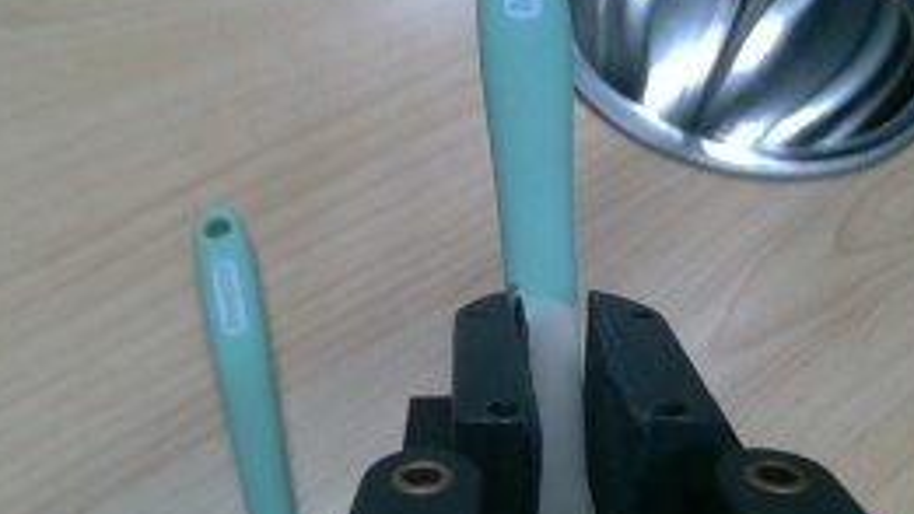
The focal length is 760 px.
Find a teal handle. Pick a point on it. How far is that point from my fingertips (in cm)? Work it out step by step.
Where the fingertips would meet: at (542, 358), depth ≈ 11.2 cm
Teal handle: at (222, 239), depth ≈ 21.2 cm
Forward = object depth - fingertip depth = 21.2 - 11.2 = 10.0 cm
Right of the fingertips ≈ -8.0 cm
Down from the fingertips ≈ -2.7 cm
Straight-line distance = sqrt(forward^2 + right^2 + down^2) = sqrt(10.0^2 + (-8.0)^2 + (-2.7)^2) = 13.1 cm
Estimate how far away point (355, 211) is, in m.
0.226
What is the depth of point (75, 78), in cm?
24.8
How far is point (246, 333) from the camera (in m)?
0.198
